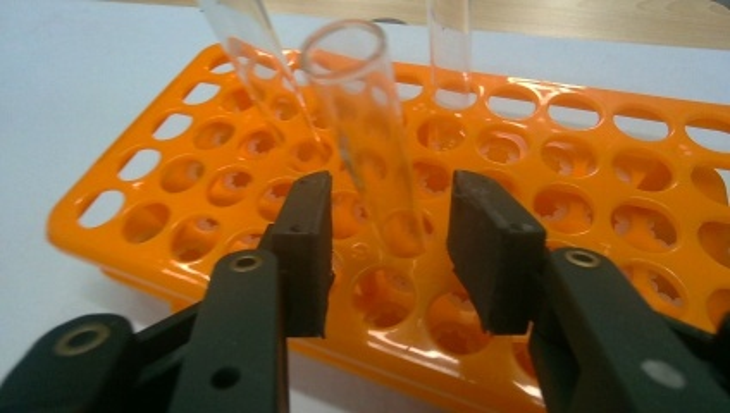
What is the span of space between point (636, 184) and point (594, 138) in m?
0.021

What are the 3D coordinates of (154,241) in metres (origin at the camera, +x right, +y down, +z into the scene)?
(-0.072, 0.012, 0.128)

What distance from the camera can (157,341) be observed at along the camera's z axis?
6.5cm

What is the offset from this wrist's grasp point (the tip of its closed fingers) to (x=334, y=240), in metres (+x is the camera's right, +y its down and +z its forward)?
(-0.018, 0.004, 0.008)

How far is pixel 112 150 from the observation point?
0.156 meters

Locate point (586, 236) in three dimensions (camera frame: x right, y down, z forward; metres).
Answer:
(0.066, 0.009, 0.111)

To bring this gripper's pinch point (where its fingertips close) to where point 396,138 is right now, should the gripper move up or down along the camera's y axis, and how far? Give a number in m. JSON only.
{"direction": "up", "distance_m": 0.021}

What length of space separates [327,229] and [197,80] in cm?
13.3

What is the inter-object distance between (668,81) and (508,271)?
21.6 centimetres

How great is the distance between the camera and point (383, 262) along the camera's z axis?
11.4 centimetres

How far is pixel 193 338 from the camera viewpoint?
5.4 cm

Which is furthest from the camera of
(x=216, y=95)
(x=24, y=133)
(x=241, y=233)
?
(x=24, y=133)

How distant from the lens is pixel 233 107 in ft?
0.547

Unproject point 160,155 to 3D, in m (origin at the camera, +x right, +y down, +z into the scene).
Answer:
(-0.083, -0.021, 0.153)

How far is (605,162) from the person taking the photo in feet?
0.412

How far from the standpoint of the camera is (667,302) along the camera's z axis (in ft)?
0.329

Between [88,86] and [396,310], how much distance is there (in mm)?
293

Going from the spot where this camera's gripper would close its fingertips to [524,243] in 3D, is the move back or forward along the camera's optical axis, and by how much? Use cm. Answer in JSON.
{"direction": "back", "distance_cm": 4.1}

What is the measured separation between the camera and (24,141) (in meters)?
0.244

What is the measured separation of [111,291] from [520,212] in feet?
0.599

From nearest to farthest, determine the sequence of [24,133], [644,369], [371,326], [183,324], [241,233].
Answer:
[644,369], [183,324], [371,326], [241,233], [24,133]

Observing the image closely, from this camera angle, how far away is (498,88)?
0.497ft

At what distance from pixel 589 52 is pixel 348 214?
0.680 ft

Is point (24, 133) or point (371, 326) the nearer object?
point (371, 326)

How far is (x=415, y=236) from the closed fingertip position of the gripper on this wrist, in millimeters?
7

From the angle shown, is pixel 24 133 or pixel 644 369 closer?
pixel 644 369
